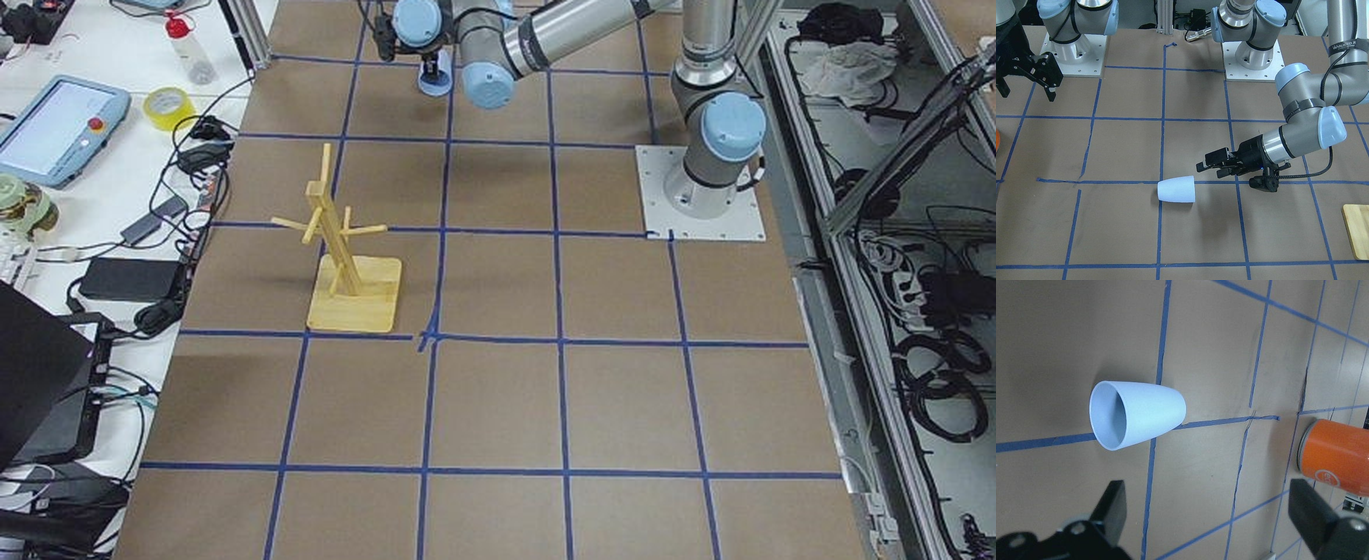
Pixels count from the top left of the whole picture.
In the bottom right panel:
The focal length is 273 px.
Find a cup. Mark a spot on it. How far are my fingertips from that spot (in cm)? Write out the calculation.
Where the fingertips would meet: pixel (1206, 485), depth ≈ 15.9 cm
Cup: pixel (1137, 415), depth ≈ 29.2 cm
Forward = object depth − fingertip depth = 29.2 − 15.9 = 13.3 cm
Right of the fingertips ≈ -6.4 cm
Down from the fingertips ≈ -4.2 cm
Straight-line distance = √(forward² + right² + down²) = √(13.3² + (-6.4)² + (-4.2)²) = 15.3 cm
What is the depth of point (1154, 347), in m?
0.375
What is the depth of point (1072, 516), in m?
0.349
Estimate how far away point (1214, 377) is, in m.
0.473
